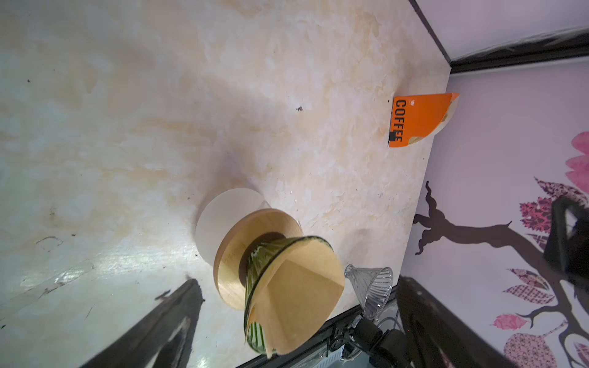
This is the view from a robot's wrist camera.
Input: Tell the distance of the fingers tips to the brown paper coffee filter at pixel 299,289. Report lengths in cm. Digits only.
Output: 12.6
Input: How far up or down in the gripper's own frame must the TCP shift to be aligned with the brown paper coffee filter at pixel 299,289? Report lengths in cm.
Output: 10.1 down
